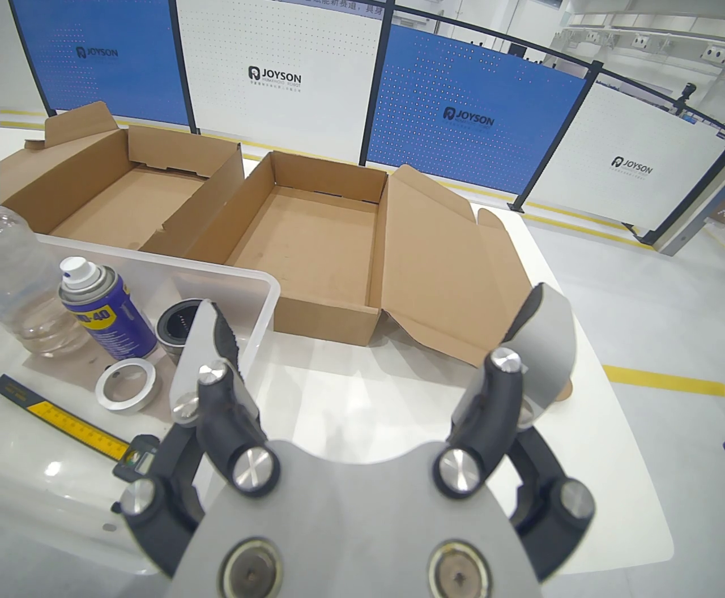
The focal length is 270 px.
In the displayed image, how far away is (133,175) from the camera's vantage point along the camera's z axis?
0.458 metres

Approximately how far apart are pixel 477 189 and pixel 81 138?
257.8cm

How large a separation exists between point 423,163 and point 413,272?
2296mm

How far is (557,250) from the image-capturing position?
200.9cm

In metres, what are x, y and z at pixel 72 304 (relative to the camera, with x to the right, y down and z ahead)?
(-0.219, 0.013, 0.190)

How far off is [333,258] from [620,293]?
229.1 centimetres

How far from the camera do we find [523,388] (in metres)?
0.080

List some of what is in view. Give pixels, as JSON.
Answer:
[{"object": "ring", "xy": [124, 386]}]

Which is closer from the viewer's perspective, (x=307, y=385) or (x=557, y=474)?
(x=557, y=474)

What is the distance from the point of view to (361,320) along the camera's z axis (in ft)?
0.911

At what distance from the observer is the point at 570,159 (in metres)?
2.098

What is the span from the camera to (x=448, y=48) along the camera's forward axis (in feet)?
5.682

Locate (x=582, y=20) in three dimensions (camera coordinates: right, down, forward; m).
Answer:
(1.947, -2.369, 2.111)

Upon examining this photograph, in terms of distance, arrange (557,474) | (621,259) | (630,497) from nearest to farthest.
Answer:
1. (557,474)
2. (630,497)
3. (621,259)

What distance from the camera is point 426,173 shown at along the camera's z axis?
2.365 meters

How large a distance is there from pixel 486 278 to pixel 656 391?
1.660m

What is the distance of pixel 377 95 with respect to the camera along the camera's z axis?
77.95 inches

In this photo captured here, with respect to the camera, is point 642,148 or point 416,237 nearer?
point 416,237
